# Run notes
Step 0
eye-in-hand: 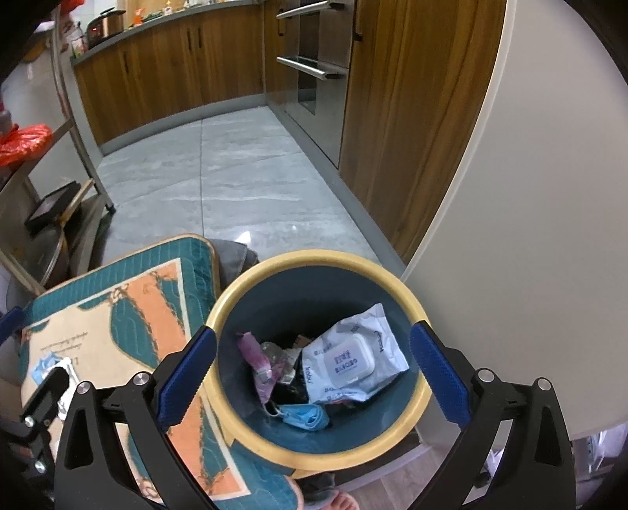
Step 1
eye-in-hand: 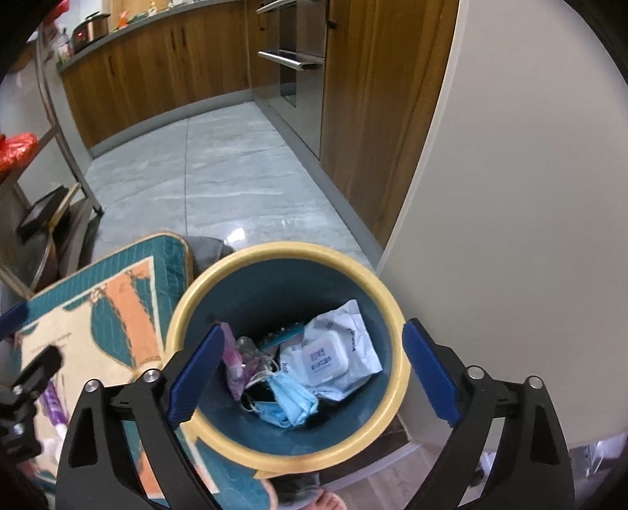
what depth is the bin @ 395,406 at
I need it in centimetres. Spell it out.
Nineteen centimetres

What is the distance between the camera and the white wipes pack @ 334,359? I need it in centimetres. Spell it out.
Thirty-one centimetres

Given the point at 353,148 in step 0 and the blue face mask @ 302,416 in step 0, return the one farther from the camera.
The point at 353,148 in step 0

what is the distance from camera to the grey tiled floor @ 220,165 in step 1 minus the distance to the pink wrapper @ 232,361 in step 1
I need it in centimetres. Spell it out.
Fifty-five centimetres

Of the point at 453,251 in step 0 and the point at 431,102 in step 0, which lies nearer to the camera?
The point at 453,251 in step 0

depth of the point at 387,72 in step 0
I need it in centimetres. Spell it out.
Thirty-five centimetres

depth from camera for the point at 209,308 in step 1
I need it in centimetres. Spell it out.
Twenty-eight centimetres

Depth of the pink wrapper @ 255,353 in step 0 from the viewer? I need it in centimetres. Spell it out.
Thirty-two centimetres

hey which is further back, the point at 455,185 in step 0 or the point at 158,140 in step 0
The point at 158,140 in step 0

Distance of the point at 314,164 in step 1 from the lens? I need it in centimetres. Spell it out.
Seventy-four centimetres

